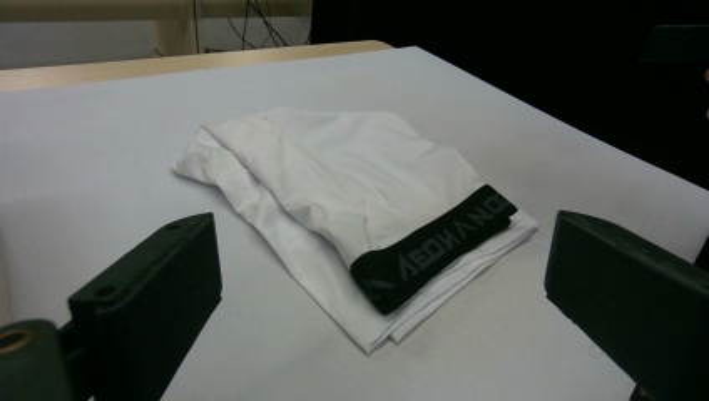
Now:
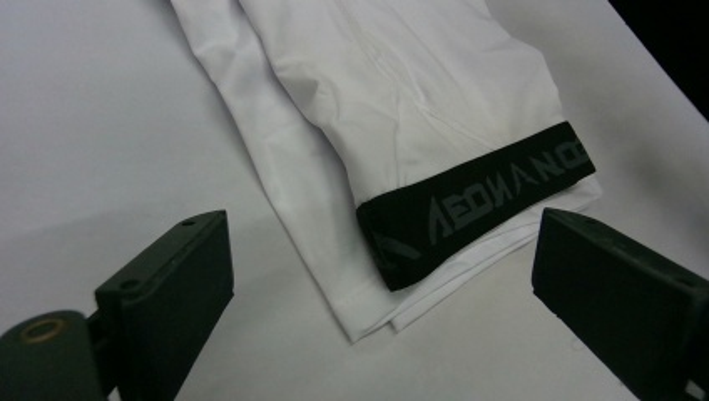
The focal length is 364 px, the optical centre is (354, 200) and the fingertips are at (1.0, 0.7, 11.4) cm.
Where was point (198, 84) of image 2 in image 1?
[242, 227]
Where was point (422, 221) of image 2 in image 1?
[393, 267]
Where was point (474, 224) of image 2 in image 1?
[434, 264]
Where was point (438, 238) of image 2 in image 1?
[409, 276]
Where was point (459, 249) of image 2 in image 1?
[427, 281]
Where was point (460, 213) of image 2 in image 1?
[422, 259]
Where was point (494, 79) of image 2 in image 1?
[429, 173]
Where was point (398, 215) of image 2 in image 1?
[375, 266]
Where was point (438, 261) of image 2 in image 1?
[413, 291]
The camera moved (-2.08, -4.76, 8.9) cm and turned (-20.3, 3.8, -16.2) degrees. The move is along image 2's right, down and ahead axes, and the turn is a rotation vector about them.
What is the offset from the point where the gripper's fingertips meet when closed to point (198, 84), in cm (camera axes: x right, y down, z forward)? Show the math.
In image 1: (242, 227)
Lens distortion: small
Corrected for the turn = (242, 227) rotated by (20.3, -3.8, 16.2) degrees = (224, 57)
Disparity in y = 57 - 84 = -27 px
Pixels from centre = 57 - 200 = -143 px
Depth = (focal length * move down - pixels from centre * move ahead) / disparity = (364 * (-4.76) - (-143) * 8.9) / (-27) = (-1732.64 - (-1272.7)) / (-27) = -459.94 / (-27) = 17.0 cm
Right of the camera = (x - centre x) * depth / focal length = (198 - 354) * 17.0 / 364 = -7.3 cm
Down from the camera = (y - centre y) * depth / focal length = (84 - 200) * 17.0 / 364 = -5.4 cm
Offset = (right, down, depth) - fingertips = (-7.3, -5.4, 17.0) - (1.0, 0.7, 11.4) = (-8.3, -6.1, 5.6) cm
Between the fingers? no
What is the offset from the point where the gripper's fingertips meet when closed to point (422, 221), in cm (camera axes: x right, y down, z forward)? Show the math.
In image 1: (393, 267)
Lens distortion: small
Corrected for the turn = (393, 267) rotated by (20.3, -3.8, 16.2) degrees = (367, 143)
Disparity in y = 143 - 221 = -78 px
Pixels from centre = 143 - 200 = -57 px
Depth = (focal length * move down - pixels from centre * move ahead) / disparity = (364 * (-4.76) - (-57) * 8.9) / (-78) = (-1732.64 - (-507.3)) / (-78) = -1225.34 / (-78) = 15.7 cm
Right of the camera = (x - centre x) * depth / focal length = (422 - 354) * 15.7 / 364 = 2.9 cm
Down from the camera = (y - centre y) * depth / focal length = (221 - 200) * 15.7 / 364 = 0.9 cm
Offset = (right, down, depth) - fingertips = (2.9, 0.9, 15.7) - (1.0, 0.7, 11.4) = (1.9, 0.2, 4.3) cm
Between the fingers? no
